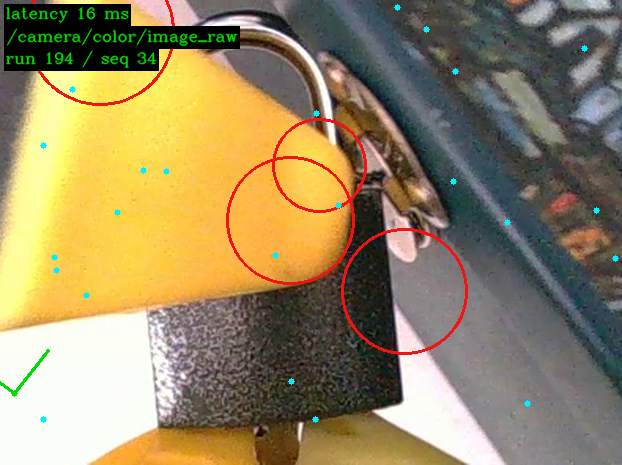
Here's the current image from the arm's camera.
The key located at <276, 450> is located 0.019 m from the end effector's fingertips.
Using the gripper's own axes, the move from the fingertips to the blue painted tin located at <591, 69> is 0.029 m right, 0.058 m up and 0.011 m back.
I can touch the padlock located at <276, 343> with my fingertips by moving 0.001 m left, 0.022 m up and 0.007 m back.
